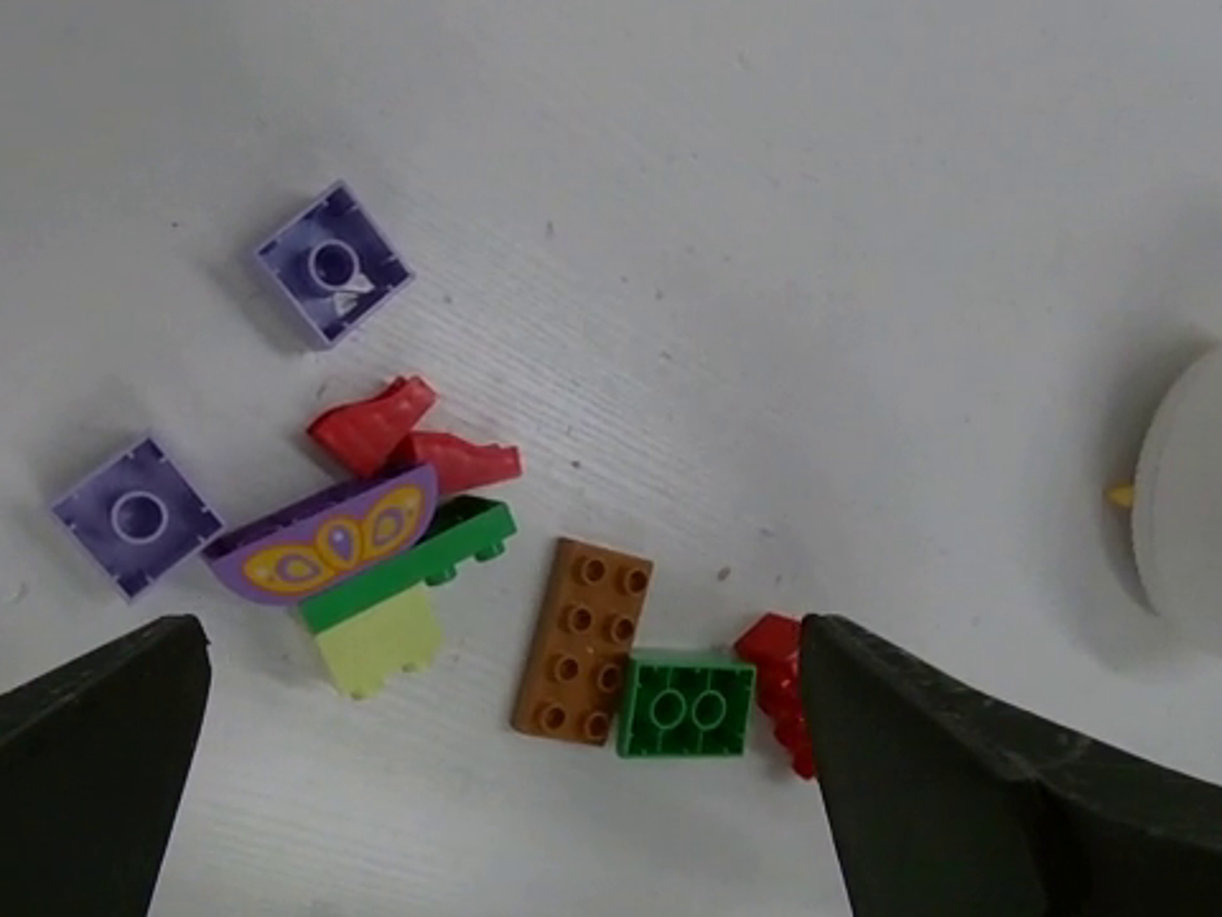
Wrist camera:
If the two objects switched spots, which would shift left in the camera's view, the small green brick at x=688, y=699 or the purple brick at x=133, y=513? The small green brick
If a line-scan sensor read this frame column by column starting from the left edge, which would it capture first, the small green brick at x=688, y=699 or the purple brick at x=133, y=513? The purple brick
